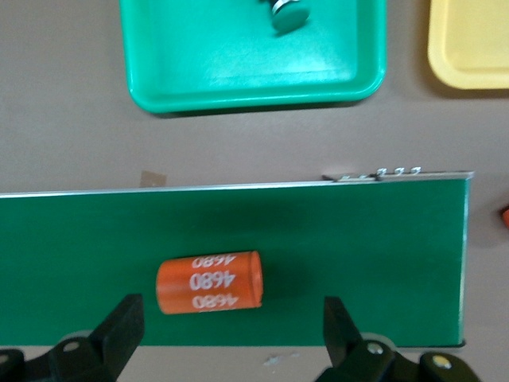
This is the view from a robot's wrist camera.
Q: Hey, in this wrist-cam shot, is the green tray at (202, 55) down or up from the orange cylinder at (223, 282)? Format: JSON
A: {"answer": "up"}
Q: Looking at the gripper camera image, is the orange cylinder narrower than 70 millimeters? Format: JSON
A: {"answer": true}
